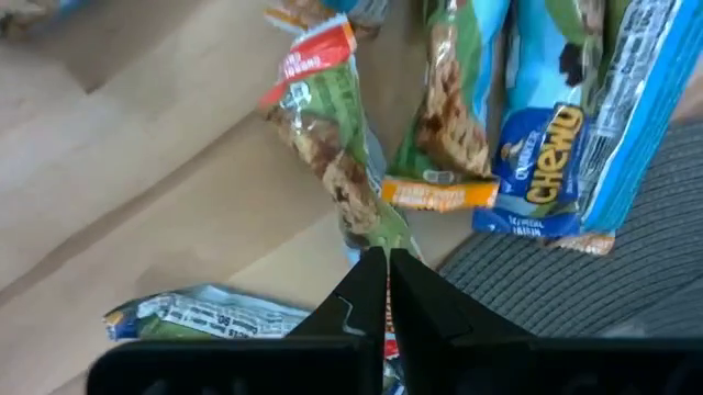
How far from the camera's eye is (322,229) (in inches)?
5.89

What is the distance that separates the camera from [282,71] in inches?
4.65

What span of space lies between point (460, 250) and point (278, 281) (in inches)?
3.17

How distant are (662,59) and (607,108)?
2.0 cm

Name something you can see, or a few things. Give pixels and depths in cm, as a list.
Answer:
- red-topped bar (327, 143): 11.1 cm

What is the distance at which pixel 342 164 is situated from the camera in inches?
4.41

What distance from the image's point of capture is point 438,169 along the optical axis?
0.404 ft

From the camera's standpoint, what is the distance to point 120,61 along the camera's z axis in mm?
126

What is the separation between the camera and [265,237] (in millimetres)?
149

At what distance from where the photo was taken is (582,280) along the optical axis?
0.164 m

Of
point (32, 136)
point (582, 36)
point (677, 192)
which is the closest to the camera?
point (582, 36)

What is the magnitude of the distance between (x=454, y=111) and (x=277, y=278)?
99 mm

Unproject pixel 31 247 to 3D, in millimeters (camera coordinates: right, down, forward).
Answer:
(-131, 19, 143)

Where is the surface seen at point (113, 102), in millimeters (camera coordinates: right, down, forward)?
(-89, -36, 130)

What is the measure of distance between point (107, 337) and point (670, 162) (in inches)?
10.16

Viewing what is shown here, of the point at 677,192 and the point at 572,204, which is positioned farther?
the point at 677,192

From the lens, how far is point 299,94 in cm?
11.3
